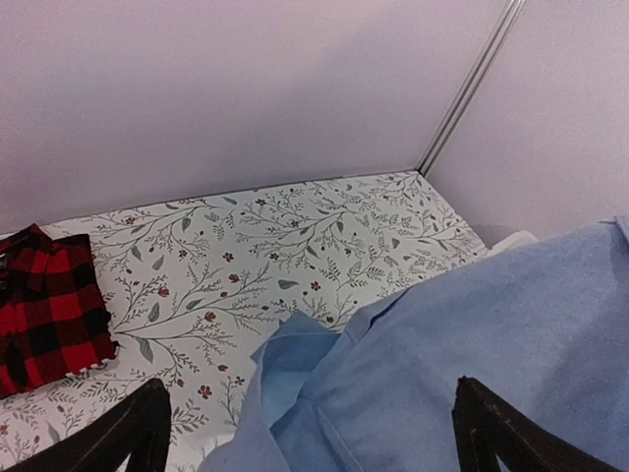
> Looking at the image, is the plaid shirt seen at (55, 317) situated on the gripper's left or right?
Left
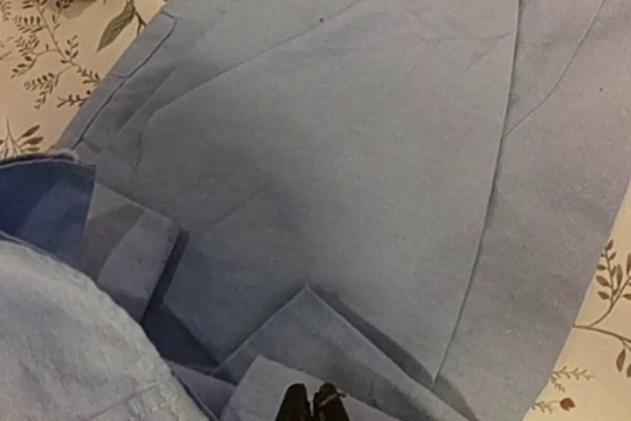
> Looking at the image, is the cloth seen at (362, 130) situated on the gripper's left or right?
Right
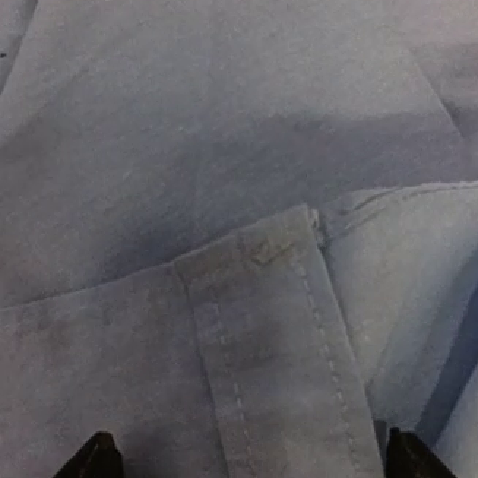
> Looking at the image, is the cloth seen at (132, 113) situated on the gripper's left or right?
Left
